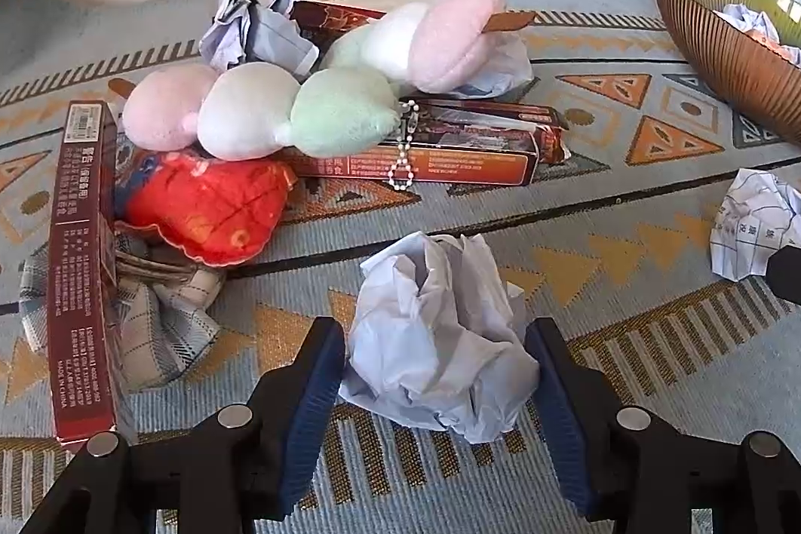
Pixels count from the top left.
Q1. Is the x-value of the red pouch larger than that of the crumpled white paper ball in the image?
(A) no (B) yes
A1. A

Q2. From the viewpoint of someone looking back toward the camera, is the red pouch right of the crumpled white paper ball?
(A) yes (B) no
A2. A

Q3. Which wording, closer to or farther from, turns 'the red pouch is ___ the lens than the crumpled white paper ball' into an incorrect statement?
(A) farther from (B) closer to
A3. B

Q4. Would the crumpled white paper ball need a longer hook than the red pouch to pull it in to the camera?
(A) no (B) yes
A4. A

